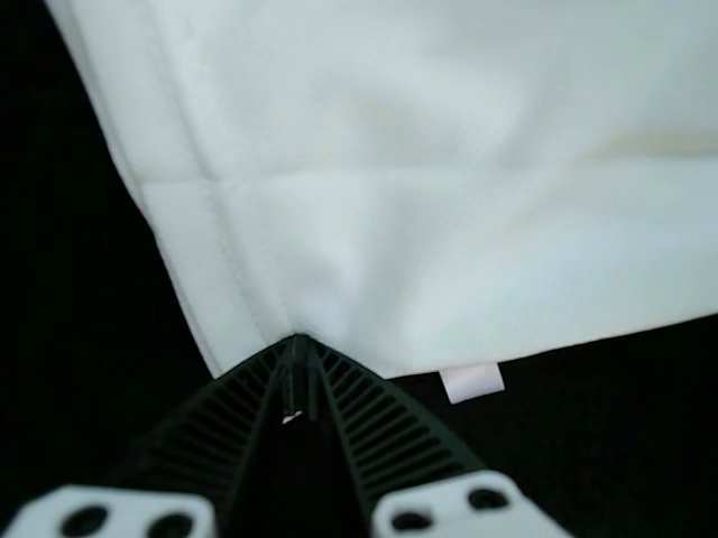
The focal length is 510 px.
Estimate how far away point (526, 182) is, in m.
0.15
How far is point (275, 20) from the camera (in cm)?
13.2
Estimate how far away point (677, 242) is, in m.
0.15
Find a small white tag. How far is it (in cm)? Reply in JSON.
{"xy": [471, 382], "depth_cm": 15.8}
